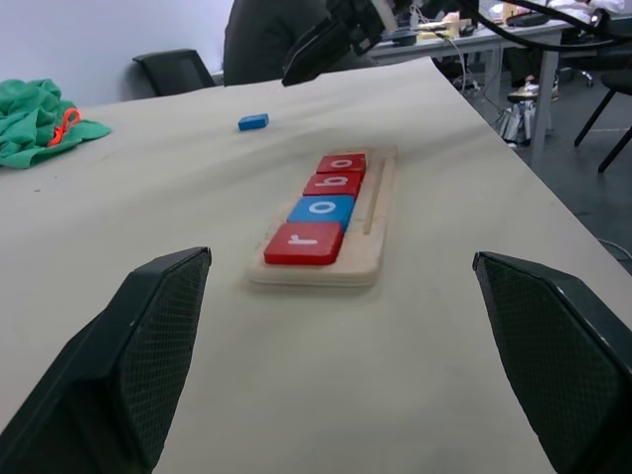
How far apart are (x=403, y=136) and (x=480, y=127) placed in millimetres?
67

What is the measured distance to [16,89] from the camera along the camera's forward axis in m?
0.487

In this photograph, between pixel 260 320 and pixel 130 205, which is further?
pixel 130 205

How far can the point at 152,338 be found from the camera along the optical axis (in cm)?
6.7

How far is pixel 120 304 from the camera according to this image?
0.067 meters

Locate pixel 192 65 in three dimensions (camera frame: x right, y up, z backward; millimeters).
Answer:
(-378, 526, -1189)

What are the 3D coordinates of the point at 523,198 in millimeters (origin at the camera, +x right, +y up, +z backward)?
(116, 22, -218)

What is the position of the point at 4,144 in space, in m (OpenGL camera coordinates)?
(-0.338, 0.101, -0.419)

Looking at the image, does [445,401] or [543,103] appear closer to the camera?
[445,401]

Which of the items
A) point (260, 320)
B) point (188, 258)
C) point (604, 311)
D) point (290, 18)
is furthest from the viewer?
point (290, 18)

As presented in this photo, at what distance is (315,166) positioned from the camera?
0.303 m

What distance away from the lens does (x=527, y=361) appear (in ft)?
0.258

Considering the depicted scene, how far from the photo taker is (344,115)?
16.81 inches

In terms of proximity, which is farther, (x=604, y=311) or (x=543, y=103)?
(x=543, y=103)

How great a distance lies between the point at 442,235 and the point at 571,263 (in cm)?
5.6

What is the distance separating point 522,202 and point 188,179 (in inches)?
9.46

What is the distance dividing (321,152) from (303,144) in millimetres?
32

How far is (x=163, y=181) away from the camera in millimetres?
318

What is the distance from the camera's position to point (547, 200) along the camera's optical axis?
0.699ft

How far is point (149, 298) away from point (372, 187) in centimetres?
18.7

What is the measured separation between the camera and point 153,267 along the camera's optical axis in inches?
3.12

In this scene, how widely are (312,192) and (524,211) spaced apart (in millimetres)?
117

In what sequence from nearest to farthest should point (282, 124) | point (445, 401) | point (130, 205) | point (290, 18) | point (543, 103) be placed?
point (445, 401), point (130, 205), point (282, 124), point (290, 18), point (543, 103)
